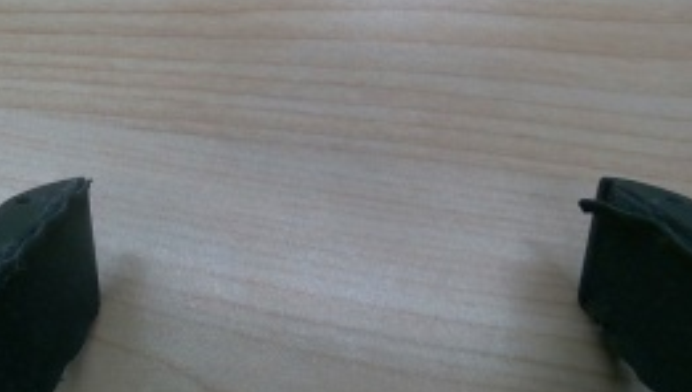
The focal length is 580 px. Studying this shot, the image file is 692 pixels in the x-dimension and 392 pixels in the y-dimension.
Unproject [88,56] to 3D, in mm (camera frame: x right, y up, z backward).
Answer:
(-56, 30, -119)

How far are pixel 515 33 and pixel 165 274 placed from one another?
0.09 m

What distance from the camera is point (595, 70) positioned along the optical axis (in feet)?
0.42

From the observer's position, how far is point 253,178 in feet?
0.36

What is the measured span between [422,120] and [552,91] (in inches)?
1.14

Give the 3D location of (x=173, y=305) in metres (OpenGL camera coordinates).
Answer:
(-0.030, -0.019, -0.098)

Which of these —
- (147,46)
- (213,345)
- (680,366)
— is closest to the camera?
(680,366)

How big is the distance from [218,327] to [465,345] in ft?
0.14

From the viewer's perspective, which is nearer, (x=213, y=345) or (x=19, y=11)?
(x=213, y=345)

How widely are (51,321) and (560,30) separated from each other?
11.8 cm

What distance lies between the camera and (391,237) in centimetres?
10.7

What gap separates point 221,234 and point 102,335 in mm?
26

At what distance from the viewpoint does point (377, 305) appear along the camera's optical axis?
3.99 inches

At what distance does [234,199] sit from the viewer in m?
0.11

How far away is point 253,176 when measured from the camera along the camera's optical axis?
0.11 metres

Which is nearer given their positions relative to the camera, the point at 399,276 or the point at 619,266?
the point at 619,266

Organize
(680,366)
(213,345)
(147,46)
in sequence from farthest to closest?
1. (147,46)
2. (213,345)
3. (680,366)

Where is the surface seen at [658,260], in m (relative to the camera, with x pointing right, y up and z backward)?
(0.039, -0.008, -0.076)

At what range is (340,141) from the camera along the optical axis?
0.12 metres

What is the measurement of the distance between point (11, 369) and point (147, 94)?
0.221 feet

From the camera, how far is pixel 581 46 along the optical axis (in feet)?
0.43

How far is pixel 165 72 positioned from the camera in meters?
0.12
